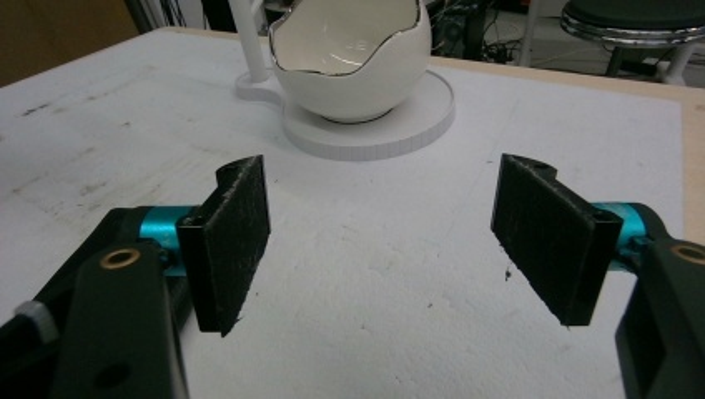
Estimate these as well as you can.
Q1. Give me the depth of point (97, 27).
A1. I'd say 988 mm.

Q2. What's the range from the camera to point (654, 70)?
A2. 1626 mm, roughly.

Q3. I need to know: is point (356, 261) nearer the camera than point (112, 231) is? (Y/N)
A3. N

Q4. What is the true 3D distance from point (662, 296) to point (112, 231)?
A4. Looks like 108 mm.

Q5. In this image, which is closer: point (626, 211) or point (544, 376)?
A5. It's point (626, 211).

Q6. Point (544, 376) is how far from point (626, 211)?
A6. ~115 mm

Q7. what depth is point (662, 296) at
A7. About 62 mm from the camera.

